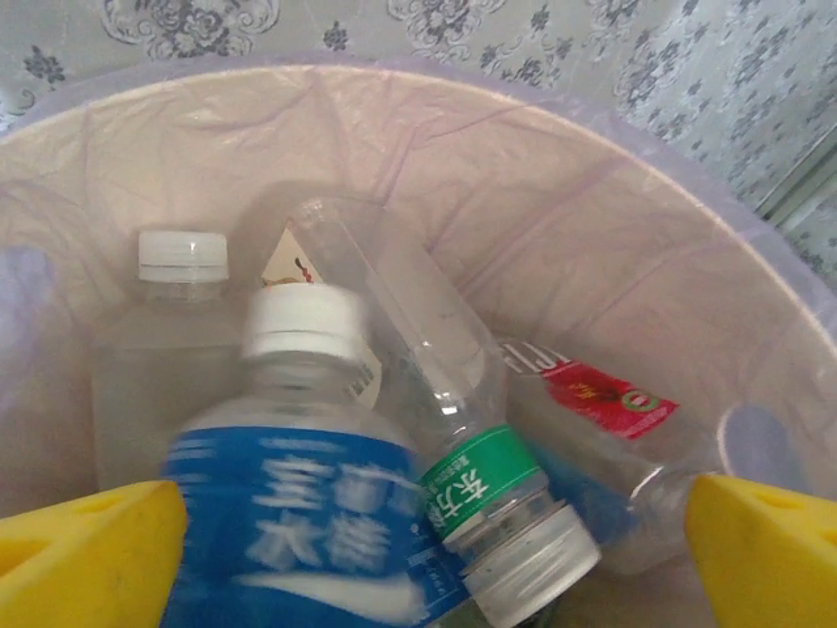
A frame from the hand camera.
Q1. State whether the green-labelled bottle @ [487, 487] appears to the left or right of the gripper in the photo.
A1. right

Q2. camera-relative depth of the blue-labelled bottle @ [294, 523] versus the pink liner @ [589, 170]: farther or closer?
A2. closer

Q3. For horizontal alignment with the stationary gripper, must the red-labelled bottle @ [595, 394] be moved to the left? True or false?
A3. true

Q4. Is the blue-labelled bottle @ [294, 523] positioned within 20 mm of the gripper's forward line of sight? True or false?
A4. false

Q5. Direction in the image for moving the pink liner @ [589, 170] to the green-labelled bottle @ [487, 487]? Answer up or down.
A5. down

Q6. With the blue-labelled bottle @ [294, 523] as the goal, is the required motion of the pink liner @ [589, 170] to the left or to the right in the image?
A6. left

